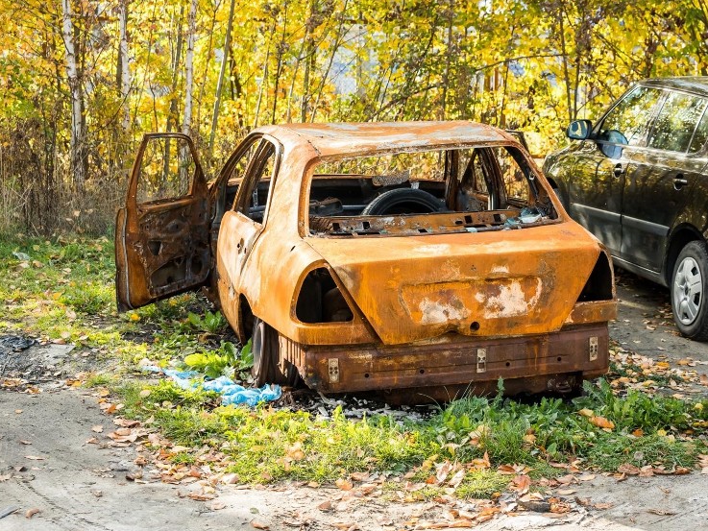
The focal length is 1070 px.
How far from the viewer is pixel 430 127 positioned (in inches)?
277

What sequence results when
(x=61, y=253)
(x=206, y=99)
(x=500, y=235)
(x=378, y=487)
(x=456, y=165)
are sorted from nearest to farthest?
(x=378, y=487)
(x=500, y=235)
(x=456, y=165)
(x=61, y=253)
(x=206, y=99)

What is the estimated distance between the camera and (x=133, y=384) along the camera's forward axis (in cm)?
686

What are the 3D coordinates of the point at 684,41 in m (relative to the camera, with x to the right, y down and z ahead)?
(4.13, -2.80, 13.32)

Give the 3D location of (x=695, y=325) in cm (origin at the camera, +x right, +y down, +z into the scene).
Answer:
(263, 46, 819)

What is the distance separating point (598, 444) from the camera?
5.70m

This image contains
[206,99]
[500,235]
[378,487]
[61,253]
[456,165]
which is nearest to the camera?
[378,487]

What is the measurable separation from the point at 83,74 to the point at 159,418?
812 cm

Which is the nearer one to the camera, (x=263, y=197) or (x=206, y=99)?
(x=263, y=197)

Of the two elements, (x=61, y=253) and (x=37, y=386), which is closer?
(x=37, y=386)

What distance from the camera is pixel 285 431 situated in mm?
5904

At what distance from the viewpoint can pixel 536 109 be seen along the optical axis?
53.0ft

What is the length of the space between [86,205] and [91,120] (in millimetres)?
1653

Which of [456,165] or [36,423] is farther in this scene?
[456,165]

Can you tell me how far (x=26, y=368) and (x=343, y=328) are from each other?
2760 mm

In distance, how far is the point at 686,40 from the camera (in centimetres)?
1342

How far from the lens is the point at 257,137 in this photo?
7810 millimetres

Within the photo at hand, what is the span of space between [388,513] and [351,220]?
2.10 meters

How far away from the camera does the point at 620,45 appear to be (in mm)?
14099

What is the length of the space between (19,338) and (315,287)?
296 centimetres

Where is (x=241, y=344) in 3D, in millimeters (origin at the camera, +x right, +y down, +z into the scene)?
(-782, 549, 7473)

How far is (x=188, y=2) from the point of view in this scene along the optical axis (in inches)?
556

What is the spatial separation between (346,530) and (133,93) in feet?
34.7
